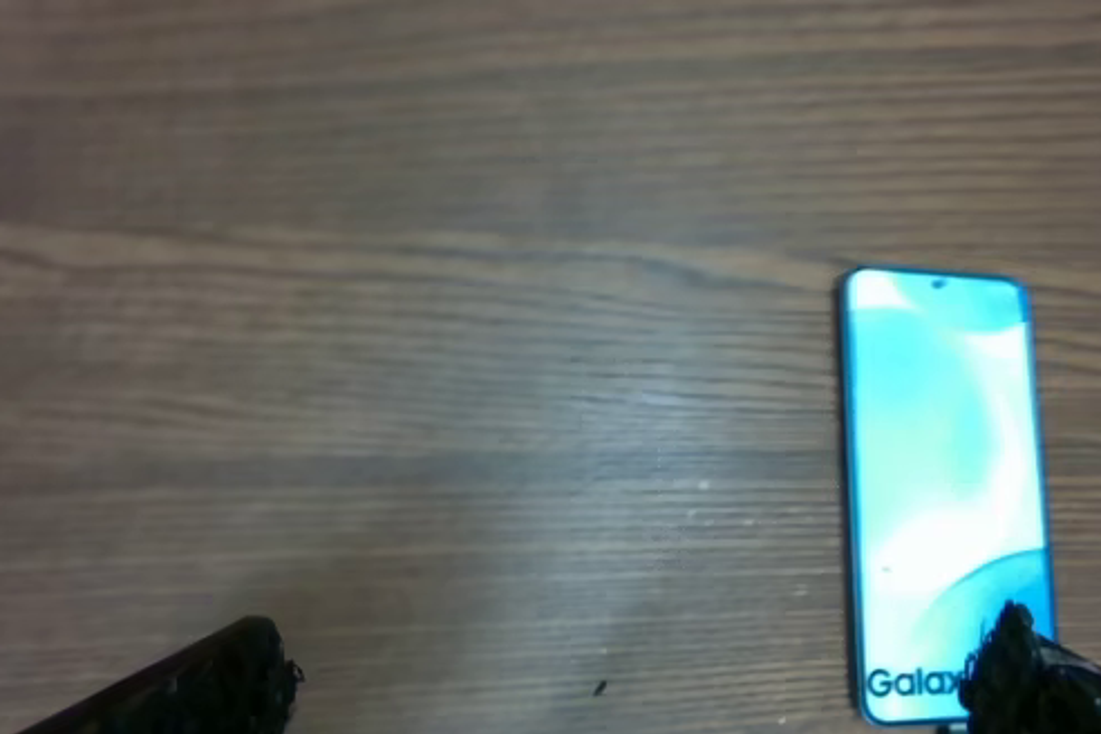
Q1. Okay, and how long is the phone near (938, 339)?
A1. 6 inches

Q2. From this vantage point, how far off is the phone near (938, 339)?
A2. 10 inches

